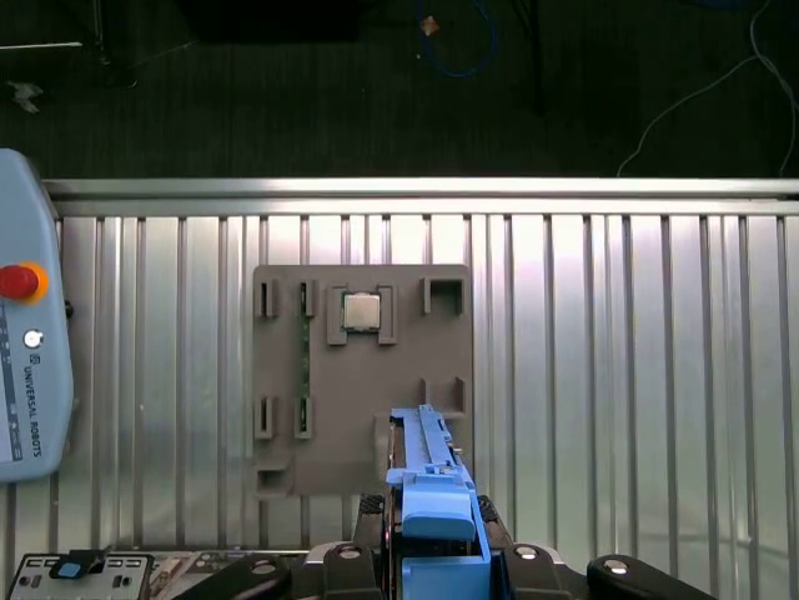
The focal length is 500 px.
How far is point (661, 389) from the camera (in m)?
0.48
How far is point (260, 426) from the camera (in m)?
0.45
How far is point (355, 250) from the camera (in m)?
0.48
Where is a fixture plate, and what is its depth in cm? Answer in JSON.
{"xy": [362, 376], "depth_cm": 46.6}
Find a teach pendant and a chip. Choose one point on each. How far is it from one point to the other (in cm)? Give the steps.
Teach pendant: at (25, 363), depth ≈ 43.0 cm
Chip: at (362, 311), depth ≈ 45.7 cm
Difference in the image plane ≈ 29.9 cm
Depth difference = 45.7 - 43.0 = 2.7 cm
Straight-line distance = √(difference in the image plane² + depth difference²) = √(29.9² + 2.7²) = 30.0 cm
